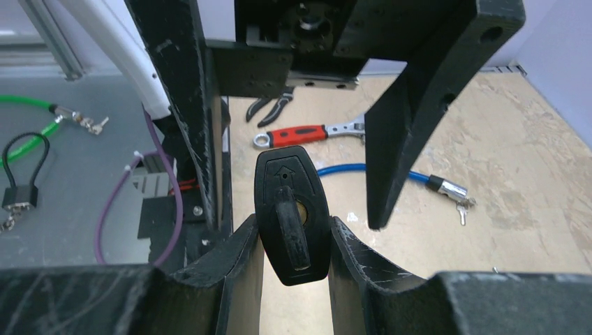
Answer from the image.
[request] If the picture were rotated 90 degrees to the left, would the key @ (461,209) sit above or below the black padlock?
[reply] above
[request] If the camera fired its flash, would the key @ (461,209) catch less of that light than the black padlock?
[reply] yes
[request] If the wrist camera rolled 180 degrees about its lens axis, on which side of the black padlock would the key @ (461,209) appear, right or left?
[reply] left
